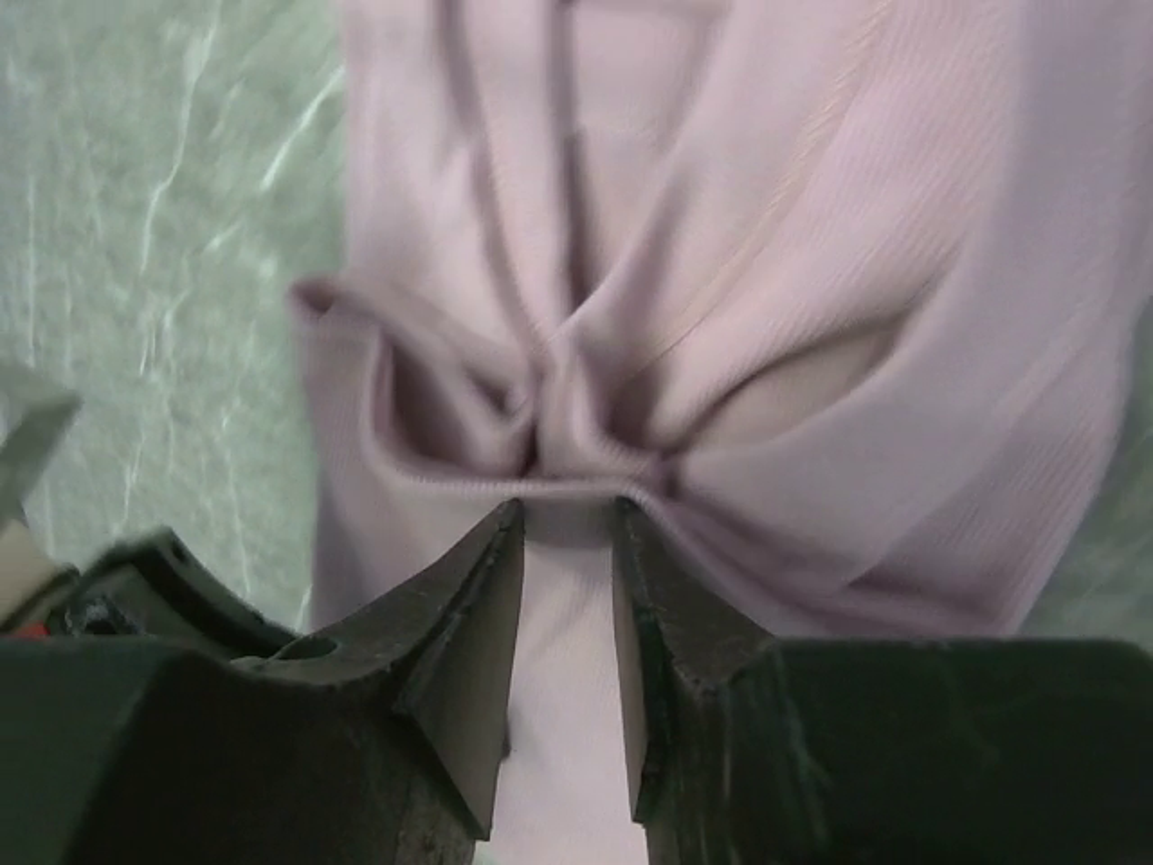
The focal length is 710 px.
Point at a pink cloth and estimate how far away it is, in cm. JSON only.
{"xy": [786, 271], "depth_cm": 12.0}
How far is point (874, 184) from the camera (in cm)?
10.9
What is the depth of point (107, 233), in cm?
29.5
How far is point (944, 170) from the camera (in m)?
0.103
